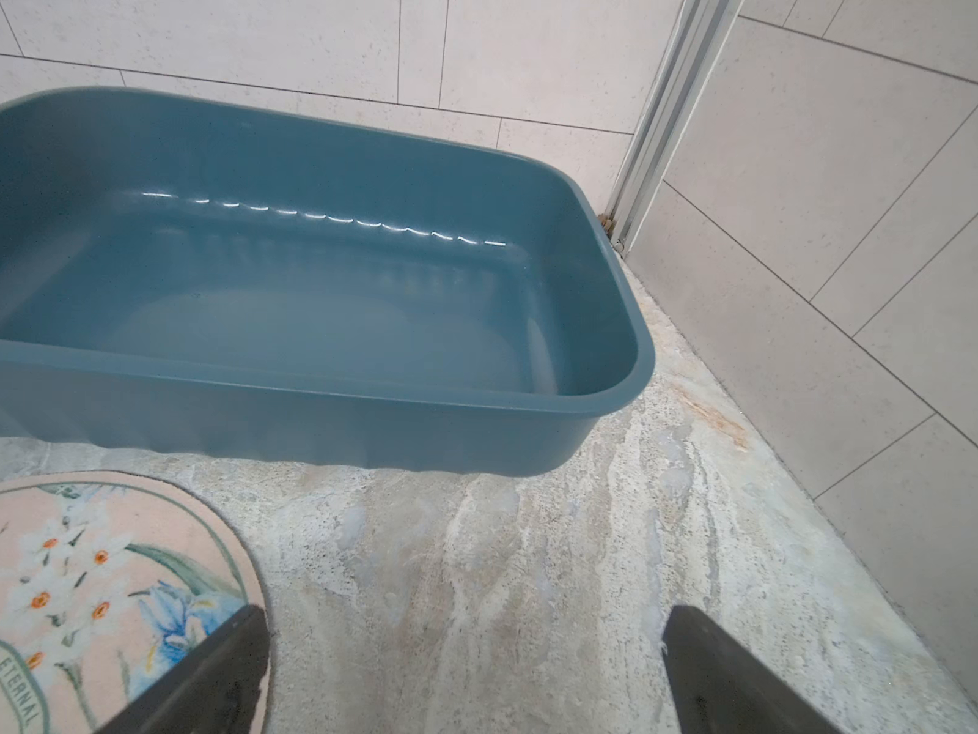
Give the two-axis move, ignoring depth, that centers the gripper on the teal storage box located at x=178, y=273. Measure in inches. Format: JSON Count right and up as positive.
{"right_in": -7.6, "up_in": 1.1}
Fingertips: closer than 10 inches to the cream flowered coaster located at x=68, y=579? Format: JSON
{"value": true}
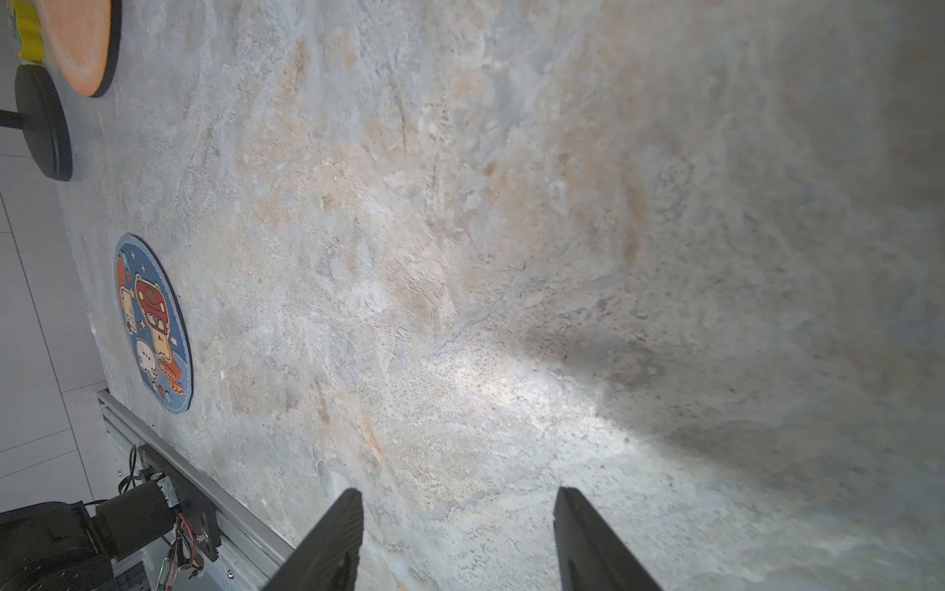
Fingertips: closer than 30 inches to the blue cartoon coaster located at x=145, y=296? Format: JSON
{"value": true}
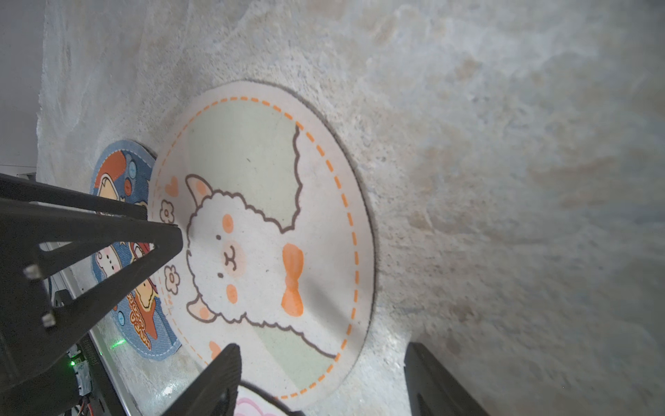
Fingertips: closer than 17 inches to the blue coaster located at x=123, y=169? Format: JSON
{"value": true}
